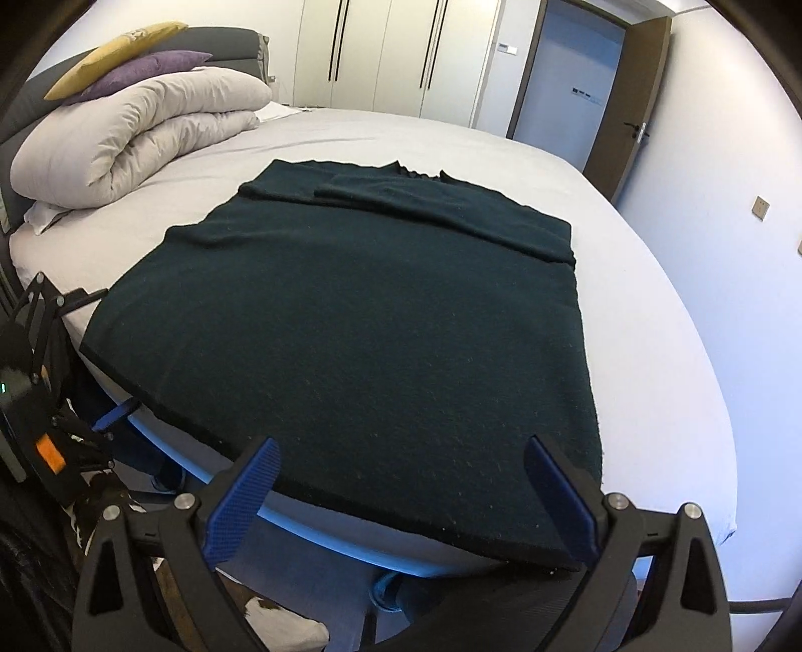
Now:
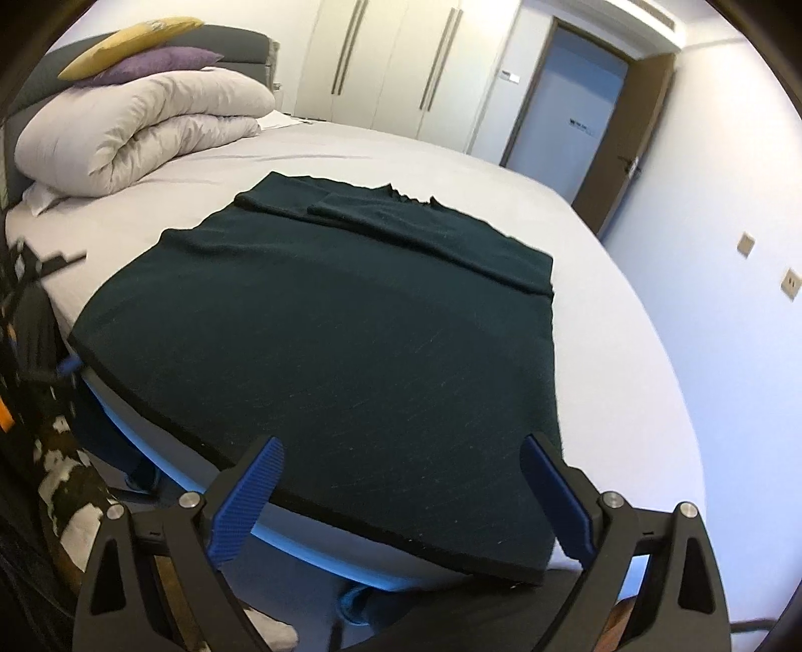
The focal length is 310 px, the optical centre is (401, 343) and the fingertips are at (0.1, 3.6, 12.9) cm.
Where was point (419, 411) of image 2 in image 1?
[444, 390]
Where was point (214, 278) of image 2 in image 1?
[221, 270]
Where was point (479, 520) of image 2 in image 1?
[515, 503]
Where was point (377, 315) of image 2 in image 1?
[393, 293]
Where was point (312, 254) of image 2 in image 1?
[322, 236]
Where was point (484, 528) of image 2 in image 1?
[520, 512]
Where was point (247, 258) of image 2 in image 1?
[254, 246]
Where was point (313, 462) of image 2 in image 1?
[332, 451]
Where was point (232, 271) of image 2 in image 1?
[240, 261]
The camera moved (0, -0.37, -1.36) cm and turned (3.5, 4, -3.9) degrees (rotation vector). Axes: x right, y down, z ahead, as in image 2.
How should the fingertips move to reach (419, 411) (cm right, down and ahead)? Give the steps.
Same point in image 1: (444, 390)
Lens distortion: small
Corrected for the turn = (444, 390) rotated by (-3.5, -4, 3.9) degrees = (419, 411)
Disparity in x = 419 − 419 = 0 px, too small to triangulate
Depth ≈ 20.7 cm
Right of the camera = (x − centre x) × depth / focal length = (419 − 401) × 20.7 / 310 = 1.2 cm
Down from the camera = (y − centre y) × depth / focal length = (411 − 343) × 20.7 / 310 = 4.5 cm
From the fingertips = (right, down, depth) − fingertips = (1.2, 4.5, 20.7) − (0.1, 3.6, 12.9) = (1.1, 0.9, 7.8) cm
Would closing now pinch that exact spot? no
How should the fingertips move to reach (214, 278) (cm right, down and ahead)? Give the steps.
Same point in image 1: (221, 270)
Lens distortion: too large to triangulate
Depth ≈ 26.0 cm
Right of the camera ≈ -18.4 cm
Down from the camera ≈ -6.4 cm
From the fingertips = (right, down, depth) − fingertips = (-18.4, -6.4, 26.0) − (0.1, 3.6, 12.9) = (-18.5, -10.0, 13.1) cm
Would closing now pinch that exact spot? no
